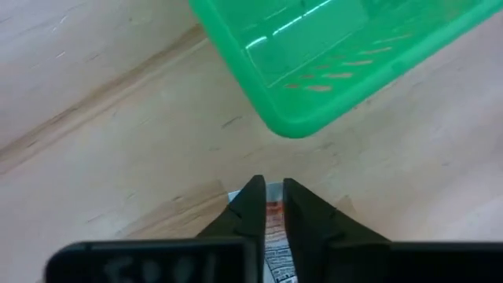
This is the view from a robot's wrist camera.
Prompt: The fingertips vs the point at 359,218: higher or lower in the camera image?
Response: higher

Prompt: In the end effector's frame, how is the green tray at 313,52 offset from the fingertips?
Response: right by 1.7 centimetres, up by 5.5 centimetres, forward by 2.7 centimetres

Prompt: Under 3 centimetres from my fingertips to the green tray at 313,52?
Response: no

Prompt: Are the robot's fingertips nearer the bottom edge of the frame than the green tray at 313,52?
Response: yes

